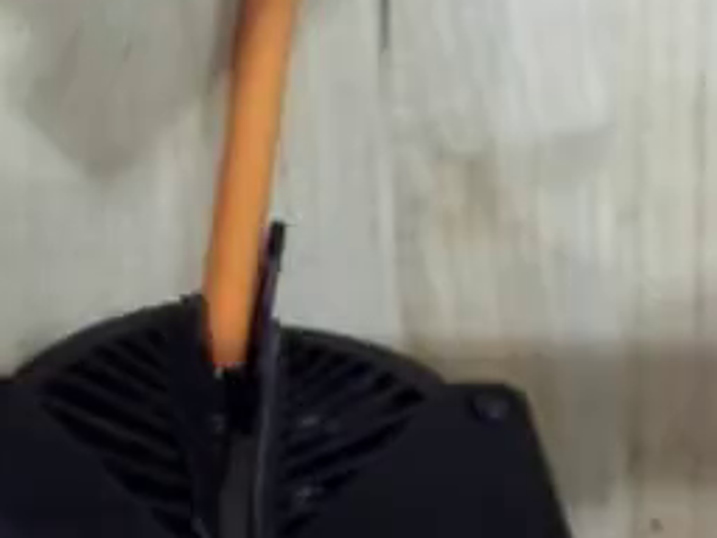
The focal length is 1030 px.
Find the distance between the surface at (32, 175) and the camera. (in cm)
20.5 cm

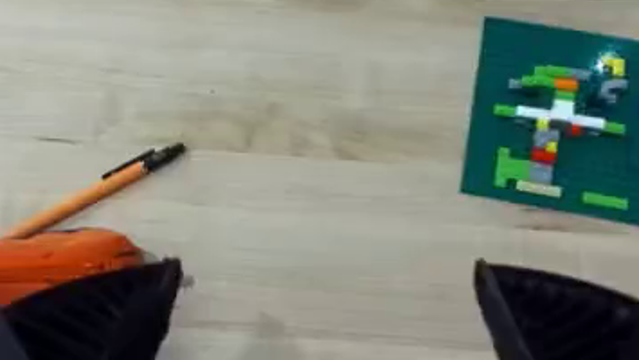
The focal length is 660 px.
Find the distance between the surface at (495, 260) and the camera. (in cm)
46.8 cm

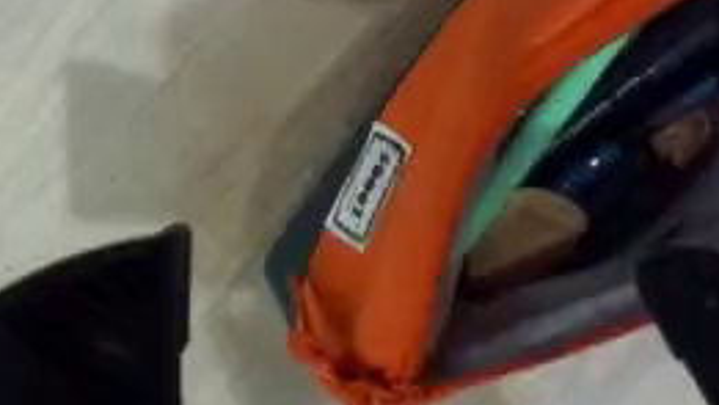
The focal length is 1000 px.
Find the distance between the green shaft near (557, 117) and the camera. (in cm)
31.3 cm

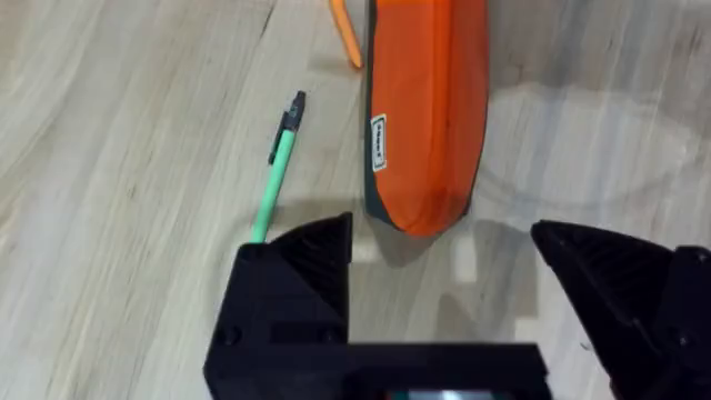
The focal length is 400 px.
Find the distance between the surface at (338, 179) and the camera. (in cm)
31.9 cm

